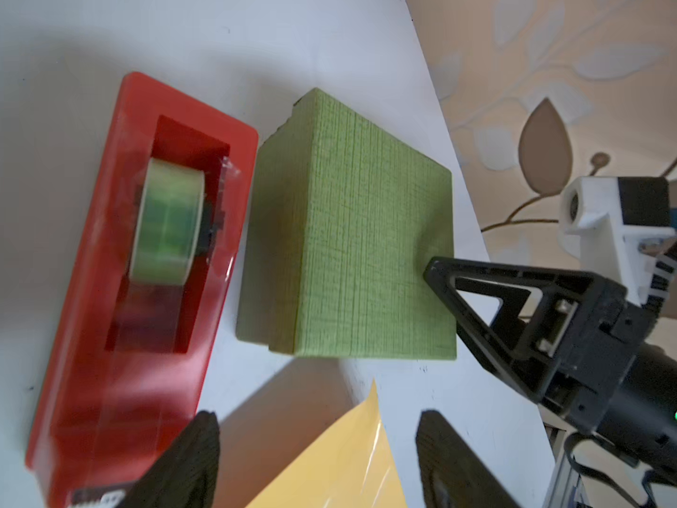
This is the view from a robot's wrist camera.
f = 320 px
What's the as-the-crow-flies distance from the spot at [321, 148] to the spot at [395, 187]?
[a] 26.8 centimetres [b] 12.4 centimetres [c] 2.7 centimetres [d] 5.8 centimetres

[d] 5.8 centimetres

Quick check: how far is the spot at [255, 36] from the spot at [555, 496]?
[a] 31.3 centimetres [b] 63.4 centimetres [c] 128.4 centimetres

[b] 63.4 centimetres

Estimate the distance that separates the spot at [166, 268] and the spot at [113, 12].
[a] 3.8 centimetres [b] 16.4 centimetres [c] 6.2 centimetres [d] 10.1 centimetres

[b] 16.4 centimetres

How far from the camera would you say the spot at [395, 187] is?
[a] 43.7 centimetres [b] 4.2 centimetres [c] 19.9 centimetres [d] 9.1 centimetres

[c] 19.9 centimetres

